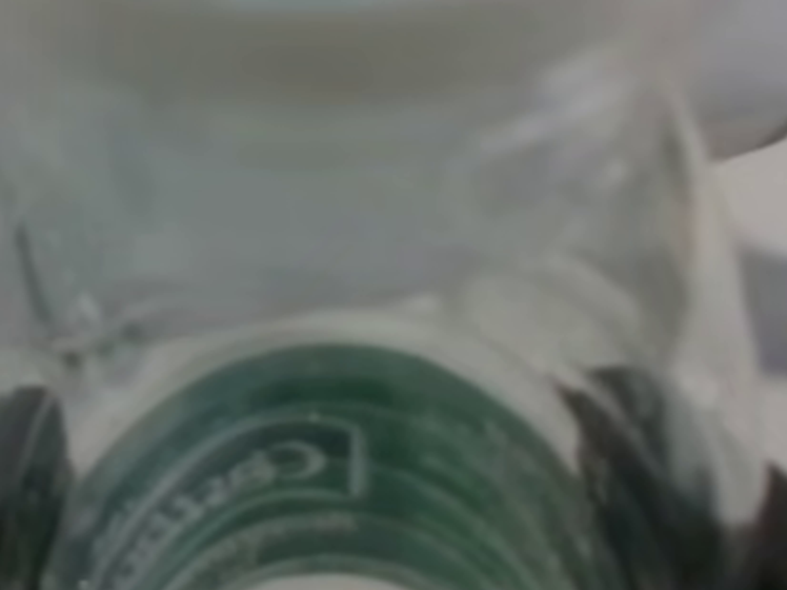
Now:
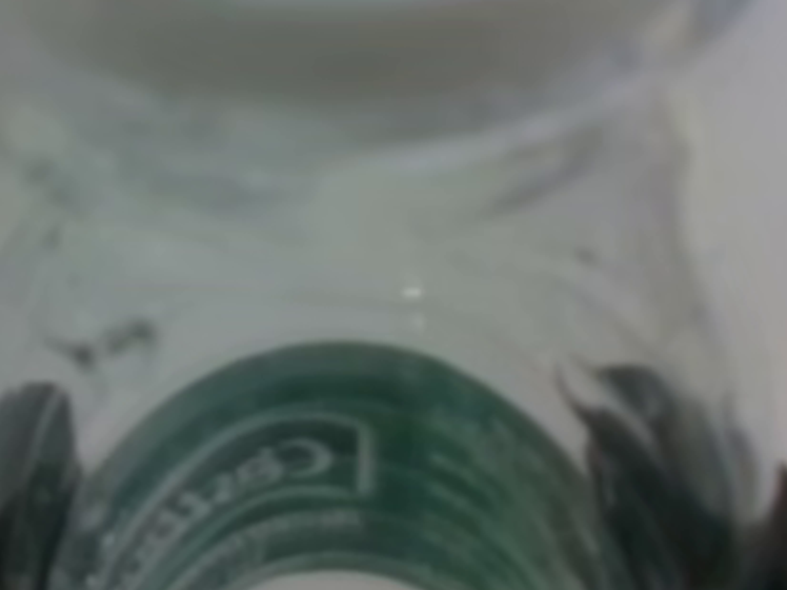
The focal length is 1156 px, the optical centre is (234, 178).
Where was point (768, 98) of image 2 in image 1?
out of view
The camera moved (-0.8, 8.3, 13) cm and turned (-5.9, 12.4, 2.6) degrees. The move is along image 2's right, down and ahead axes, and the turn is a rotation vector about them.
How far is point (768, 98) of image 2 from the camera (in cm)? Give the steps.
Match in image 1: out of view, so can't triangulate
Depth ≈ 30.2 cm
